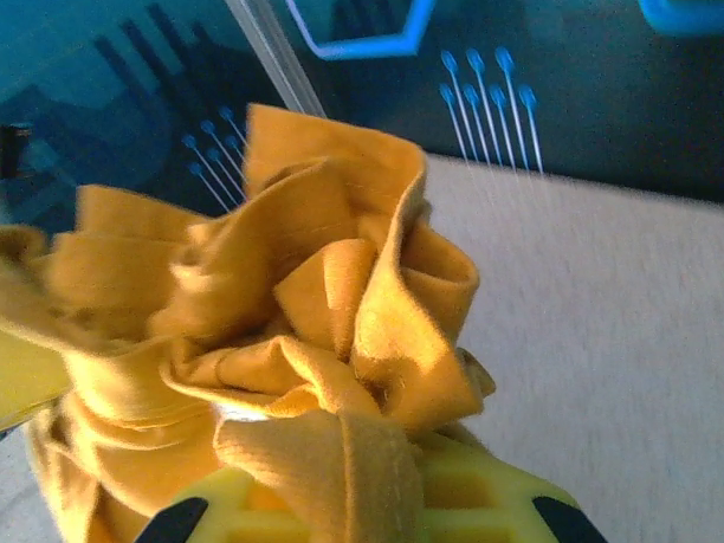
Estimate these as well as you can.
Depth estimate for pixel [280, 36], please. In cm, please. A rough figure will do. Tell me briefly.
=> The camera depth at pixel [280, 36] is 71cm.
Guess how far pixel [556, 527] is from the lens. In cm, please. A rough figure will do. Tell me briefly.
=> From the lens, pixel [556, 527] is about 6cm away.
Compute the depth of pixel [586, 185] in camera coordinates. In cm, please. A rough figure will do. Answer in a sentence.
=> From where the picture was taken, pixel [586, 185] is about 46cm away.
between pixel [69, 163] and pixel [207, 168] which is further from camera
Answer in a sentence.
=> When pixel [69, 163] and pixel [207, 168] are compared by camera distance, the farther is pixel [207, 168].
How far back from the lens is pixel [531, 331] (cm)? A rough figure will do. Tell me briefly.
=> In this image, the depth of pixel [531, 331] is roughly 37cm.
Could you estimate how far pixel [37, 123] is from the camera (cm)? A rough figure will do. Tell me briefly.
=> Along the camera's viewing axis, pixel [37, 123] is 59cm out.
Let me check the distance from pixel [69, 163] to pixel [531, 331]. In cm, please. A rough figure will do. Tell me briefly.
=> The distance from pixel [69, 163] to pixel [531, 331] is 63cm.
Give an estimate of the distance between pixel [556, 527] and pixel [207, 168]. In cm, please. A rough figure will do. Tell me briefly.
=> From pixel [556, 527] to pixel [207, 168] it is 76cm.
